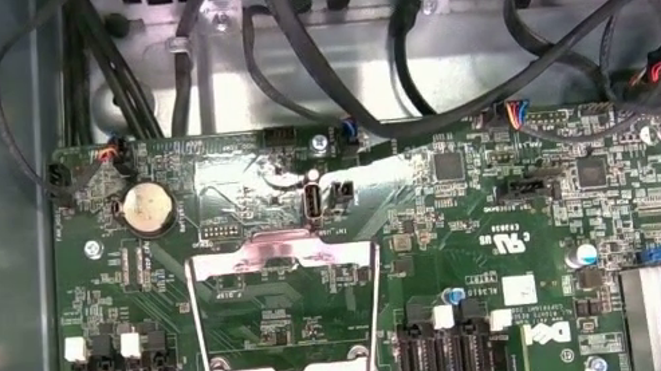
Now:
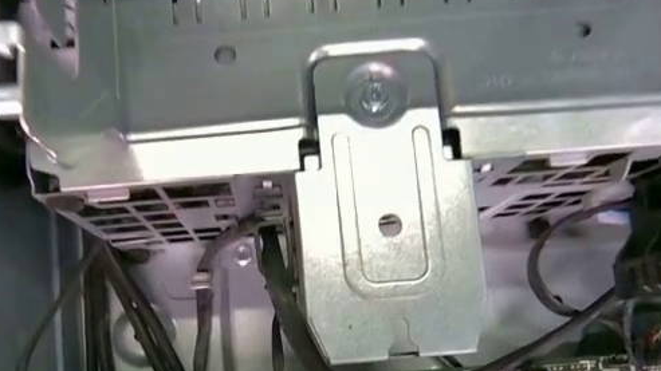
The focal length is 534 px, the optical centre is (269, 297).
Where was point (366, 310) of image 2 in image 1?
out of view
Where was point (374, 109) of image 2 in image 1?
out of view
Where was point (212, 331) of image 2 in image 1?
[190, 95]
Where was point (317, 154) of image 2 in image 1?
out of view
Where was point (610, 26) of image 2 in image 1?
out of view
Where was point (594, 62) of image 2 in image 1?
out of view
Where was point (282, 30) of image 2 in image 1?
out of view
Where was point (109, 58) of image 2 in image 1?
out of view
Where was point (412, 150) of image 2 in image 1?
out of view
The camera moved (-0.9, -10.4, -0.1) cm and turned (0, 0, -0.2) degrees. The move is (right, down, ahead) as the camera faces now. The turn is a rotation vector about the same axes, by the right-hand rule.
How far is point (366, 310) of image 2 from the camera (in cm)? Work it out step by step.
In image 1: out of view, so can't triangulate
Depth: about 14.0 cm
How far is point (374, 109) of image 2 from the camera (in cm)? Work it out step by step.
In image 1: out of view, so can't triangulate
Depth: about 14.6 cm
